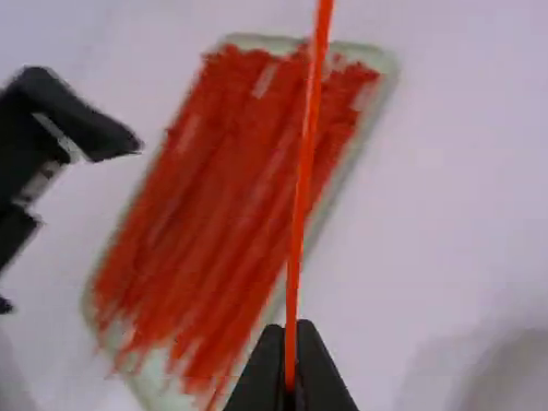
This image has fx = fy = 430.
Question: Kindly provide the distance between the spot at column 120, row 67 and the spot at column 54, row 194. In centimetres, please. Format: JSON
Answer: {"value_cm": 22.8}

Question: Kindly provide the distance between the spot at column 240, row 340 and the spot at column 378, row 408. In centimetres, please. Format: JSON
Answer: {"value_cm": 12.6}

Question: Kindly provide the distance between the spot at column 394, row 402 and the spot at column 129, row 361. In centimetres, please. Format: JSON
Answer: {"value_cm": 27.7}

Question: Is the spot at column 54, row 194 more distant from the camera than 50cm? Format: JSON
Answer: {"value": true}

